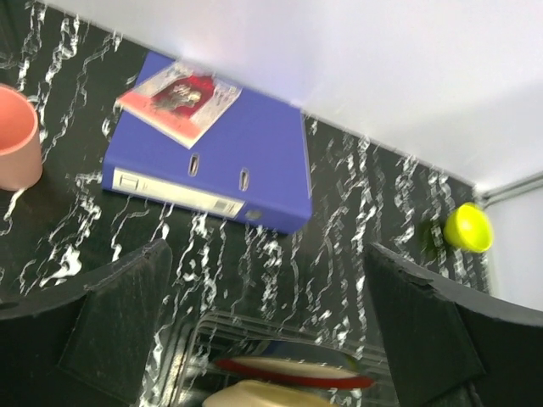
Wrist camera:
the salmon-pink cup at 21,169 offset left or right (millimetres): left 298
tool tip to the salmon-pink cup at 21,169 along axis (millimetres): 202
